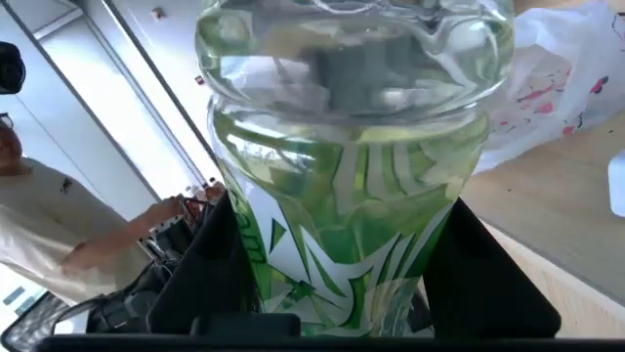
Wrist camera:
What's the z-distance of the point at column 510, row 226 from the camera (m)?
0.331 m

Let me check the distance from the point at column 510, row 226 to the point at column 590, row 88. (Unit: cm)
23.4 cm

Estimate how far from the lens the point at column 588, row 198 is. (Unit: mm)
310 mm

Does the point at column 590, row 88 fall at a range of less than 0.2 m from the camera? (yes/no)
no

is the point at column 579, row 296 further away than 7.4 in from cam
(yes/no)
yes

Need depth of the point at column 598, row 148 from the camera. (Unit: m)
0.353 m

